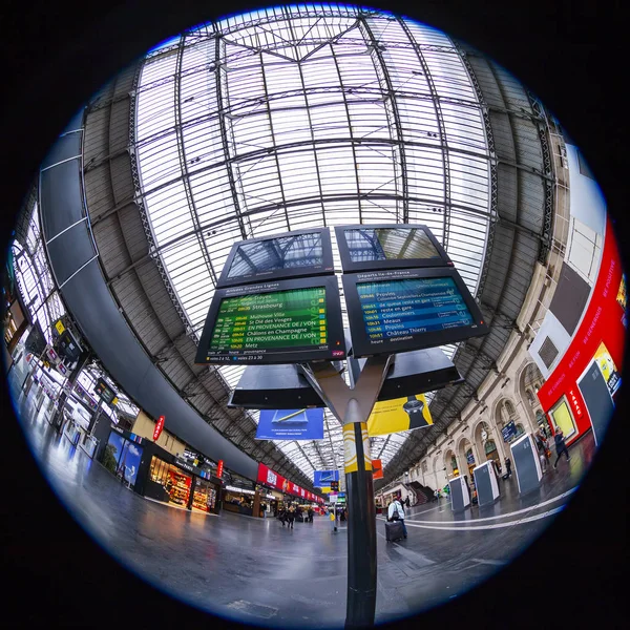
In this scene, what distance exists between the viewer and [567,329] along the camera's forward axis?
115 inches

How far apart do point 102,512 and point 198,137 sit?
644 inches

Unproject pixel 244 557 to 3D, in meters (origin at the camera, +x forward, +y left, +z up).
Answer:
(4.57, 1.05, -3.58)

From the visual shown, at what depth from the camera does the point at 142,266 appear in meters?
16.5

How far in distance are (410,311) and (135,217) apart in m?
15.6

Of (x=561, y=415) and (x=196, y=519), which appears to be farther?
(x=196, y=519)

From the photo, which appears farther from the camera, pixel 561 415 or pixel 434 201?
pixel 434 201

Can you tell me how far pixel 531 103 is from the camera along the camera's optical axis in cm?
270

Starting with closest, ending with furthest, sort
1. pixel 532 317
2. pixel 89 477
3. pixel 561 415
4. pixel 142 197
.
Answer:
pixel 561 415, pixel 89 477, pixel 532 317, pixel 142 197

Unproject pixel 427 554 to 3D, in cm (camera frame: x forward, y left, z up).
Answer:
(450, -165, -350)

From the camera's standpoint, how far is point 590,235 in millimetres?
2291

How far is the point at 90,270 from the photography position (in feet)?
36.7

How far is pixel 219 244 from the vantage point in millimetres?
18125

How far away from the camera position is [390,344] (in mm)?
3693

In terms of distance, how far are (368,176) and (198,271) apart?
11365mm

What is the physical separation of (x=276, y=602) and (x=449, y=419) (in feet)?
91.8

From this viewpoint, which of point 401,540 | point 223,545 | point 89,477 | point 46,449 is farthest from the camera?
point 401,540

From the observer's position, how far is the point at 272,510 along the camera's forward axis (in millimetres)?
41000

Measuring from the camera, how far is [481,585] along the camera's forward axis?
5.51 feet

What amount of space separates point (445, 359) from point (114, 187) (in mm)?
15884

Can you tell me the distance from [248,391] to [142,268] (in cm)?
1501

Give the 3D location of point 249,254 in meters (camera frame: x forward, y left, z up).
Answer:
(5.51, 1.17, 1.08)
